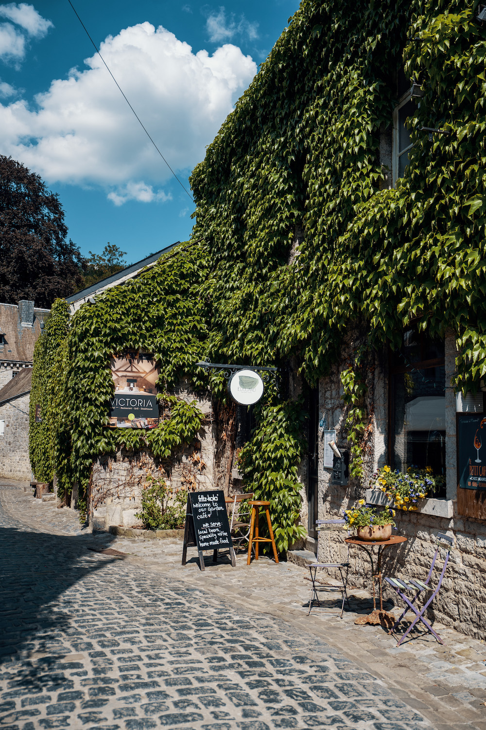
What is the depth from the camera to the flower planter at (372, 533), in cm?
528.9
